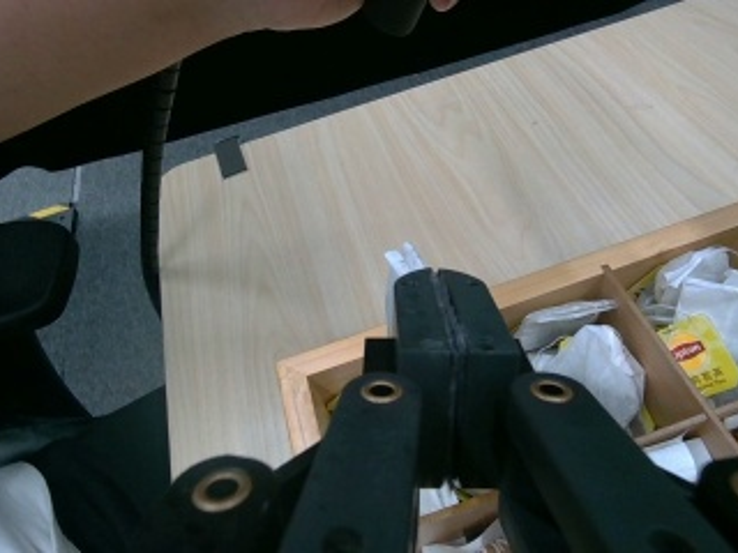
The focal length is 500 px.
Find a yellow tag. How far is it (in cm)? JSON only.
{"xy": [693, 339], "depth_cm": 20.6}
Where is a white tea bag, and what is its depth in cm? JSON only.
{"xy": [598, 362], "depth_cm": 20.1}
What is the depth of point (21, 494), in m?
0.30
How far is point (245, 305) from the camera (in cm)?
32.7
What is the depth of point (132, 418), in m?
0.35
